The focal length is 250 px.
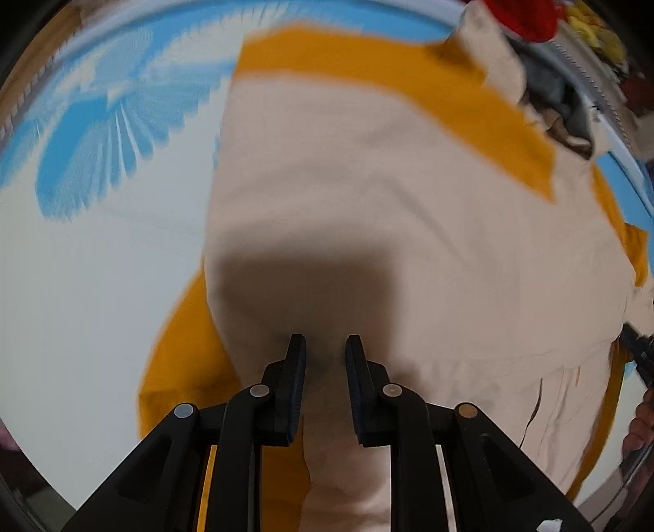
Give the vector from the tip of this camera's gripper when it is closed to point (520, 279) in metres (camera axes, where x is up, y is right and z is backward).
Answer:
(0.034, 0.131, -0.001)

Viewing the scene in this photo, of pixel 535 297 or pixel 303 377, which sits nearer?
pixel 303 377

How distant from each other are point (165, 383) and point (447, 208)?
0.594ft

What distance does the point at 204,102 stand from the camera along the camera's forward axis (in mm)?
135

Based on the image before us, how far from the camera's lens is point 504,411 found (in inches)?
4.89

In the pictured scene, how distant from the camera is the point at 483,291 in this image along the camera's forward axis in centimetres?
12.8

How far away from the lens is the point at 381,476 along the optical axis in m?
0.116

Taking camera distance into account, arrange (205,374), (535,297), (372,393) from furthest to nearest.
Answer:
1. (535,297)
2. (205,374)
3. (372,393)

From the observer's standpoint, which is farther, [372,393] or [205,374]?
[205,374]

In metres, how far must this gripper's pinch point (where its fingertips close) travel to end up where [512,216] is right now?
0.149

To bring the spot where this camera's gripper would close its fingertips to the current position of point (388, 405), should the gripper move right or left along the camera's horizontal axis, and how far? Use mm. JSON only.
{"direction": "right", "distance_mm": 20}

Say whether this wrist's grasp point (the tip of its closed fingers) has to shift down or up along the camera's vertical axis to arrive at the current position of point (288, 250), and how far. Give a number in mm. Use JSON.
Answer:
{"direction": "up", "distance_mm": 47}

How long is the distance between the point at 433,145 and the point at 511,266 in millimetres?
91

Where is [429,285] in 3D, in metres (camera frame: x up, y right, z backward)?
(-0.004, 0.055, -0.125)

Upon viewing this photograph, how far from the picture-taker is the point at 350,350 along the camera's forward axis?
0.342 ft

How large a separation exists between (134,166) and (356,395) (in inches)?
7.63

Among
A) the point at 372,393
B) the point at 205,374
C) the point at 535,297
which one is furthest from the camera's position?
the point at 535,297

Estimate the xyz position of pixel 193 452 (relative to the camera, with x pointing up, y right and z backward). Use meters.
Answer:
(-0.051, -0.039, -0.053)

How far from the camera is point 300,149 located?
0.118 m

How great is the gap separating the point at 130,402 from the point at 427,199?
0.724 ft

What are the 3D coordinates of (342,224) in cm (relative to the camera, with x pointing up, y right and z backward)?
(2.5, 0.8, -11.8)

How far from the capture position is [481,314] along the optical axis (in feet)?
0.417

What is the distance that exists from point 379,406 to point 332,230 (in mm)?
79

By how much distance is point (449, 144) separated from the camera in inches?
4.87

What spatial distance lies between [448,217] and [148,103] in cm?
24.5

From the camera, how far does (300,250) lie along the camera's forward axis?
11.6cm
